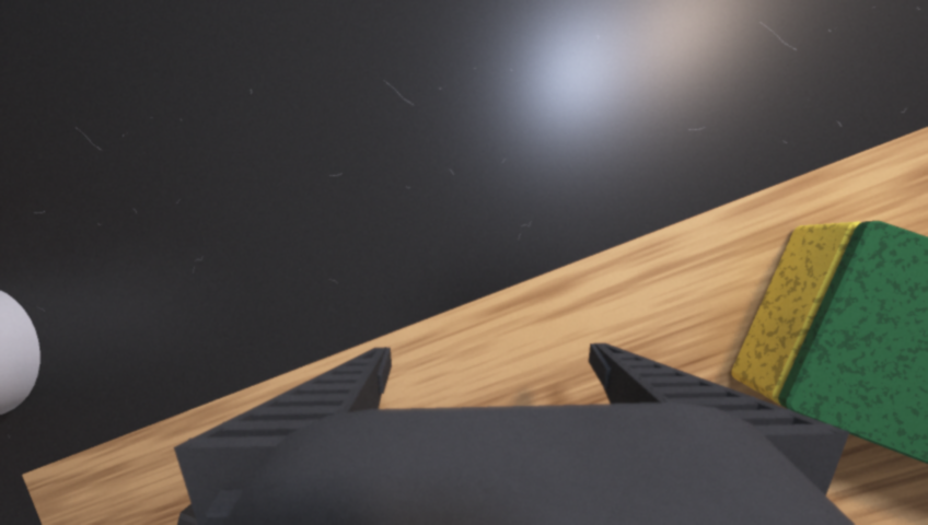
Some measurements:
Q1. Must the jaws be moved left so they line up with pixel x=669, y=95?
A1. no

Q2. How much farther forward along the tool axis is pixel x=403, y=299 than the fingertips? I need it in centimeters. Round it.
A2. I'd say 5 centimeters.

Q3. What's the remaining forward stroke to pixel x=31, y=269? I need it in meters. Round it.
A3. 0.08 meters in the pointing direction.

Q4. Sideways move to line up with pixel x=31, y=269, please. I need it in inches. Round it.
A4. Close to 10 inches to the left.

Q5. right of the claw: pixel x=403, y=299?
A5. no

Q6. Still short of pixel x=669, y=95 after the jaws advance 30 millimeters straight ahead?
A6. yes

